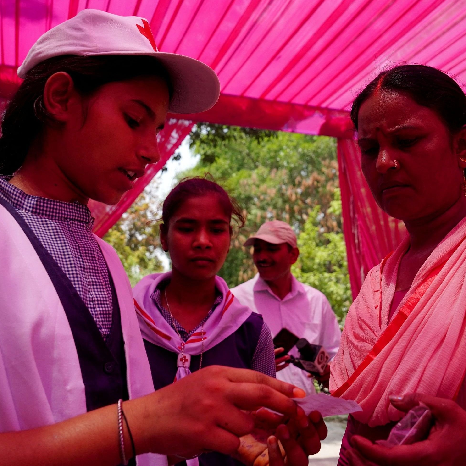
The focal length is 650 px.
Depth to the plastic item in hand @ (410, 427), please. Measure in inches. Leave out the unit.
31.8
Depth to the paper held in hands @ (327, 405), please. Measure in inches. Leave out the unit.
31.4
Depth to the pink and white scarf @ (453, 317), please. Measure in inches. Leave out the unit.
36.3
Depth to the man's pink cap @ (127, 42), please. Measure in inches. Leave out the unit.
37.2
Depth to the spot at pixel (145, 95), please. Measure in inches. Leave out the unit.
38.2
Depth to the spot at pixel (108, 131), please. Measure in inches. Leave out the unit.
36.3
